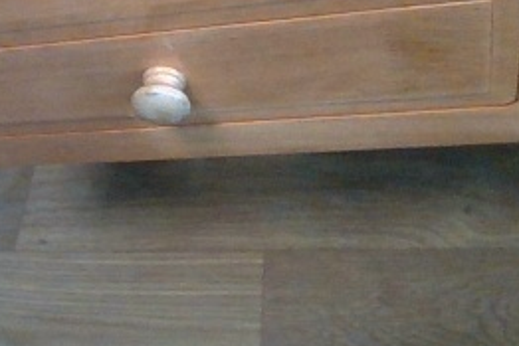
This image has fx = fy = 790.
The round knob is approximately 0.9 inches in width.
